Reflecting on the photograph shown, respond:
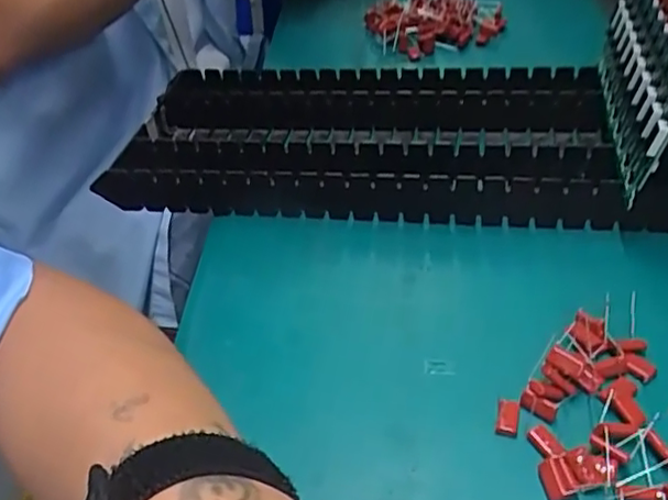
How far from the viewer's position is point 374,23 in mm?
586

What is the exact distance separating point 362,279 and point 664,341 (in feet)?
0.497

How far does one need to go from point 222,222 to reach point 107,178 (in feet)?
0.251

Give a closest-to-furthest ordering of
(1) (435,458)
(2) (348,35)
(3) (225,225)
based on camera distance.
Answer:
(1) (435,458)
(3) (225,225)
(2) (348,35)

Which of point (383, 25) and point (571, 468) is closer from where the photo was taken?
point (571, 468)

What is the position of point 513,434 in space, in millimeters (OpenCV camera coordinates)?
(77, 79, 284)

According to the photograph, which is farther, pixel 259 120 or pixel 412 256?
pixel 259 120

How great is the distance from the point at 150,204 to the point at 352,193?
130 mm

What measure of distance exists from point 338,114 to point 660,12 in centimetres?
20.2

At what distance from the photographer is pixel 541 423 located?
284 mm

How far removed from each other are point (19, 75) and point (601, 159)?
45.8cm

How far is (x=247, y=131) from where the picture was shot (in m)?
0.477

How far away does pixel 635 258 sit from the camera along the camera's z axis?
1.160ft

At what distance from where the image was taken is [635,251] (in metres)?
0.361

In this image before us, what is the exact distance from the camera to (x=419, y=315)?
1.134 ft

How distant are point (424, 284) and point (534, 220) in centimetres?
7.7

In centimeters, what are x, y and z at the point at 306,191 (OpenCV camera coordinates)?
(-1.7, -3.5, 39.9)

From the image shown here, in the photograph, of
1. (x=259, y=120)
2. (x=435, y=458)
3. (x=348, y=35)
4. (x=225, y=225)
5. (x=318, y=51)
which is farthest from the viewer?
(x=318, y=51)

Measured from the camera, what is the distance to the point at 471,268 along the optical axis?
37.1 cm

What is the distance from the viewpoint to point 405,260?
0.374 metres

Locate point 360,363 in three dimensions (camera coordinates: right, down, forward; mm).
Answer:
(13, 56, 326)

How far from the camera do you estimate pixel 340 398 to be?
32.3 cm

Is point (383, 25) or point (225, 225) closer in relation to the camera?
point (225, 225)
